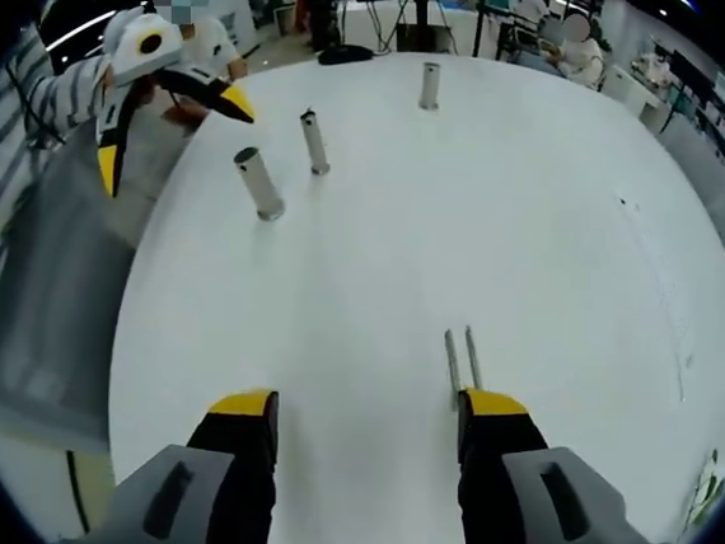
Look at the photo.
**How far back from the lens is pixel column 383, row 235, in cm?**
The camera is 20.2 centimeters from pixel column 383, row 235.

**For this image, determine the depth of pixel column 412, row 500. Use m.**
0.114 meters from the camera.

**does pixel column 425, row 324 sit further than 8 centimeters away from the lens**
Yes.

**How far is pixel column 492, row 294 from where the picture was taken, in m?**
About 0.174 meters.

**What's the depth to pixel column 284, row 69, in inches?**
Pixel column 284, row 69 sits about 17.2 inches away.

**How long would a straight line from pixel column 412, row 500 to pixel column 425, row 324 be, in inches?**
I'd say 4.5 inches.

